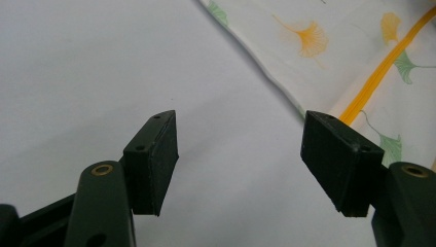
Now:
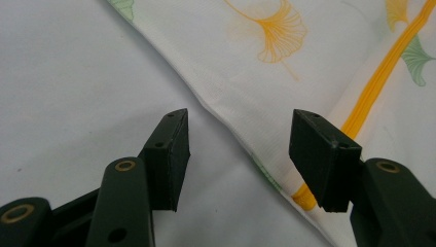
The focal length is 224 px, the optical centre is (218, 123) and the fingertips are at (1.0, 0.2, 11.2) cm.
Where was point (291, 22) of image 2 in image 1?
[318, 34]
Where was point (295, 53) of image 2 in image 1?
[321, 52]
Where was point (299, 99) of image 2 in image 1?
[326, 80]
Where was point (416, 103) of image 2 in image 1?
[406, 94]
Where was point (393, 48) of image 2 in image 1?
[387, 57]
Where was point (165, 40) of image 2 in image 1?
[244, 38]
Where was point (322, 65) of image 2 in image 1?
[339, 62]
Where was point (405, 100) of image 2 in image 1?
[397, 91]
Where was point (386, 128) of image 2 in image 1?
[383, 107]
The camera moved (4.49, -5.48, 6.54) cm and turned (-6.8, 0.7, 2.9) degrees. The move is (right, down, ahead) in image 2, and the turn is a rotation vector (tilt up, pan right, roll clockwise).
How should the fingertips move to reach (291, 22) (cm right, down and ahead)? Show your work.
In image 1: (318, 34)
Lens distortion: small
Without the rotation = (318, 34) rotated by (6.8, -0.7, -2.9) degrees = (315, -3)
Parallax in y = -3 − 22 = -25 px
Pixels from centre = -3 − 123 = -126 px
Depth = (focal length × move down − pixels from centre × move ahead) / parallax = (224 × (-5.48) − (-126) × 6.54) / (-25) = (-1227.52 − (-824.04)) / (-25) = -403.48 / (-25) = 16.1 cm
Right of the camera ≈ 5.4 cm
Down from the camera ≈ -7.4 cm
From the fingertips = (right, down, depth) − fingertips = (5.4, -7.4, 16.1) − (1.0, 0.2, 11.2) = (4.4, -7.6, 4.9) cm
Would the fingertips close on that exact spot? no
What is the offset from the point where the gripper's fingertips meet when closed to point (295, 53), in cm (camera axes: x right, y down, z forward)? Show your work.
In image 1: (321, 52)
Lens distortion: small
Without the rotation = (321, 52) rotated by (6.8, -0.7, -2.9) degrees = (318, 17)
Parallax in y = 17 − 53 = -36 px
Pixels from centre = 17 − 123 = -106 px
Depth = (focal length × move down − pixels from centre × move ahead) / parallax = (224 × (-5.48) − (-106) × 6.54) / (-36) = (-1227.52 − (-693.24)) / (-36) = -534.28 / (-36) = 14.8 cm
Right of the camera = (x − centre x) × depth / focal length = (295 − 218) × 14.8 / 224 = 5.1 cm
Down from the camera = (y − centre y) × depth / focal length = (53 − 123) × 14.8 / 224 = -4.6 cm
From the fingertips = (right, down, depth) − fingertips = (5.1, -4.6, 14.8) − (1.0, 0.2, 11.2) = (4.1, -4.8, 3.6) cm
Would the fingertips close on that exact spot? no
